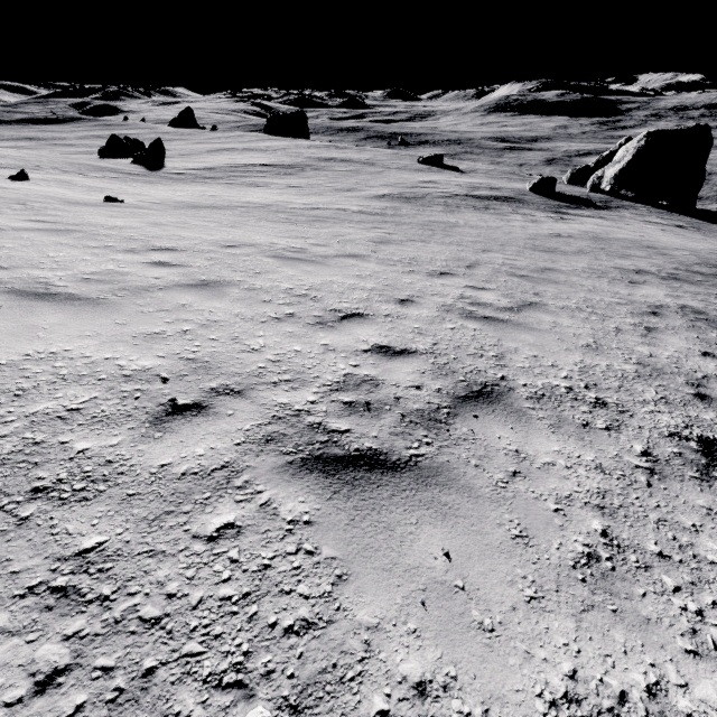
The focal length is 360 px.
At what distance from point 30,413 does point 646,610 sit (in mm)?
3920

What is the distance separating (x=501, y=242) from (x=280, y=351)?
11.7 meters

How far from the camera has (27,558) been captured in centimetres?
163

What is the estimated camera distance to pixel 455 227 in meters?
14.8

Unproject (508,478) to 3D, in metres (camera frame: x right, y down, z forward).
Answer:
(1.12, 0.90, 2.69)

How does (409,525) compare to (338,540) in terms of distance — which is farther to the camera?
(409,525)

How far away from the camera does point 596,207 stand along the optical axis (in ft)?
85.7

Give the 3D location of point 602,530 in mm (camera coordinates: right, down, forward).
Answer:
(1635, 1154, 2406)

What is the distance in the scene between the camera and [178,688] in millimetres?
1345

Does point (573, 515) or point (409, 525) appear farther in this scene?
point (573, 515)

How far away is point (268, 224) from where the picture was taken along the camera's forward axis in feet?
38.5

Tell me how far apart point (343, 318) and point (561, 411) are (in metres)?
2.84

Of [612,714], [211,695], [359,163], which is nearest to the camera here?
[211,695]

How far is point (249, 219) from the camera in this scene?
489 inches

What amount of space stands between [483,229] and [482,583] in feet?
50.6

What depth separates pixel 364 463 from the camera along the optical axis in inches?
100

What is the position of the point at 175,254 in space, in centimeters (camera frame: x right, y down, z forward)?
(-329, -186, 645)

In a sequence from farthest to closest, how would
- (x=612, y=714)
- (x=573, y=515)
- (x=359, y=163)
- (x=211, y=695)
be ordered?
1. (x=359, y=163)
2. (x=573, y=515)
3. (x=612, y=714)
4. (x=211, y=695)

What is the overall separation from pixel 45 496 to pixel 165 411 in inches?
33.9

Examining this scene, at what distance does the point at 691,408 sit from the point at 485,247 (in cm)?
909

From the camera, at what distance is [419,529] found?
84.6 inches

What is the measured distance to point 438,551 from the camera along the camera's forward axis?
2041 mm
